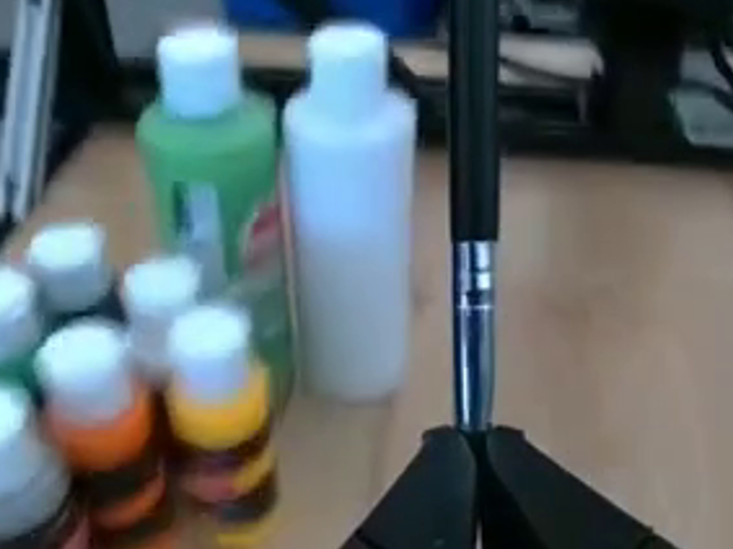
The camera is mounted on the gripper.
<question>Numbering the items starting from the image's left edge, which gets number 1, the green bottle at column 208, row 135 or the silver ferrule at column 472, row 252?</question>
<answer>The green bottle.</answer>
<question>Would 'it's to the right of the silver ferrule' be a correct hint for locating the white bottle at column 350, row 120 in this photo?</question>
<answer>No.</answer>
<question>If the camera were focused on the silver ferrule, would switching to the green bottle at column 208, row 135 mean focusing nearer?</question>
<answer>No.</answer>
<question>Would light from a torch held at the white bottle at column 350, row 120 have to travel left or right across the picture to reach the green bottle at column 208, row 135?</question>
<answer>Left.</answer>
